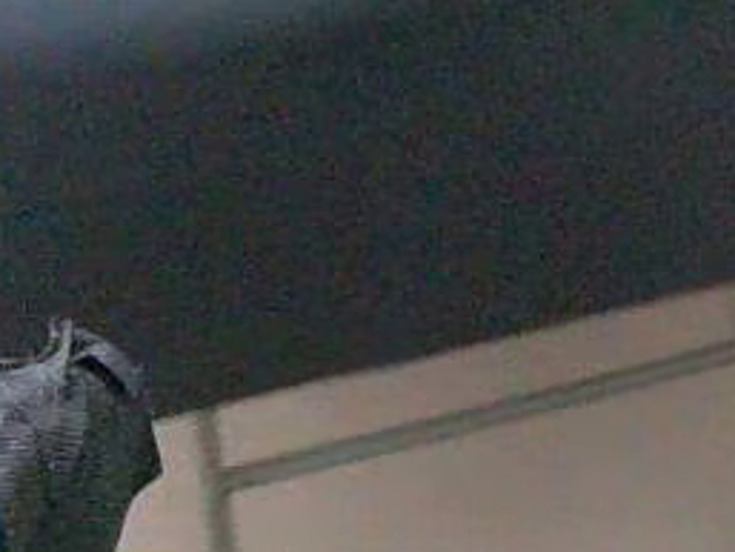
* **point column 324, row 201 depth:** 23.1 cm
* **point column 616, row 175 depth:** 24.2 cm
* **point column 233, row 250 depth:** 23.3 cm
